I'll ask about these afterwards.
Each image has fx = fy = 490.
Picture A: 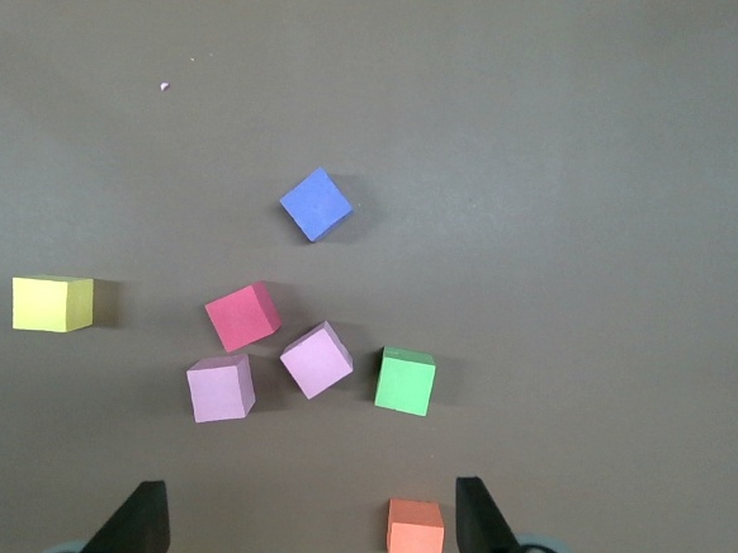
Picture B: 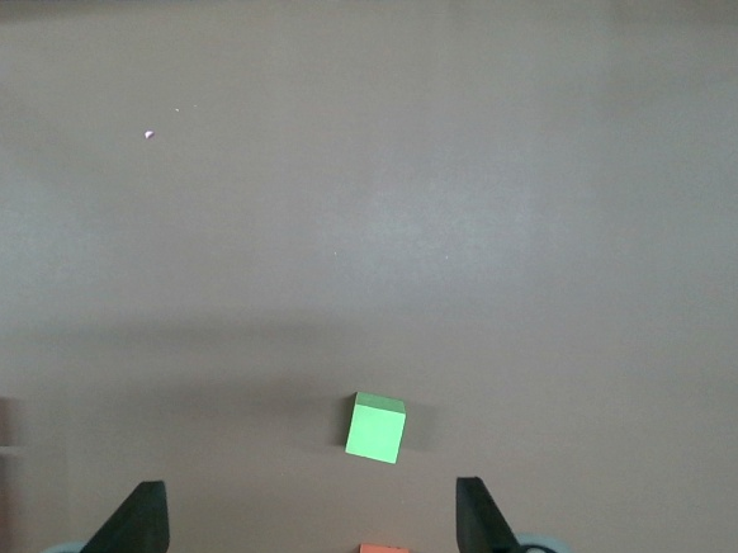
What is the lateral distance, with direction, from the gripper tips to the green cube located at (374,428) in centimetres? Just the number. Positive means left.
-4.8
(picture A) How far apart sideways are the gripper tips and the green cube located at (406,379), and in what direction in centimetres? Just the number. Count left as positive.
-8.4
